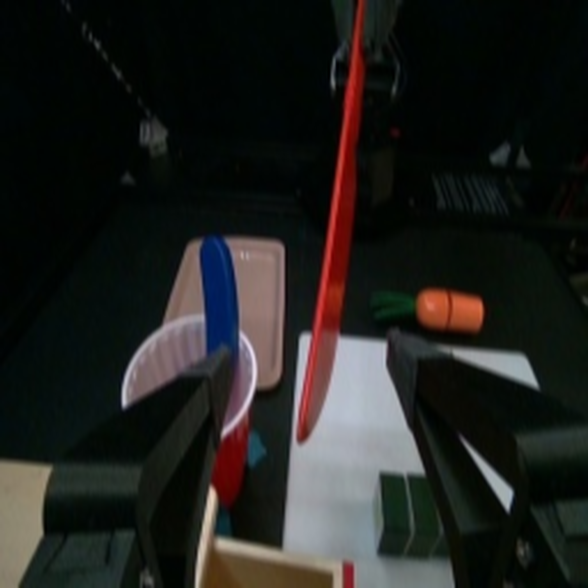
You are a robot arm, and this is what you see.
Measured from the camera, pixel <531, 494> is 7.0 centimeters away.
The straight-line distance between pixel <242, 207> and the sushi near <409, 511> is 49.5 centimeters.
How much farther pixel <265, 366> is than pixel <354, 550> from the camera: 12.6 centimeters.
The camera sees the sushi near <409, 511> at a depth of 30.0 centimeters.
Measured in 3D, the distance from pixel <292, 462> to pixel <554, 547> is 32.8 centimeters.
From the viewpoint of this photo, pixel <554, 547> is 6.5 centimeters away.
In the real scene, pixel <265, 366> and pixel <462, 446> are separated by 34.9 centimeters, point to point.
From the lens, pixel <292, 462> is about 37.5 centimeters away.
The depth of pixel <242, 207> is 66.9 centimeters.
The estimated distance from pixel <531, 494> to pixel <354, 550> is 29.1 centimeters.
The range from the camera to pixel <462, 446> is 11.3 centimeters.
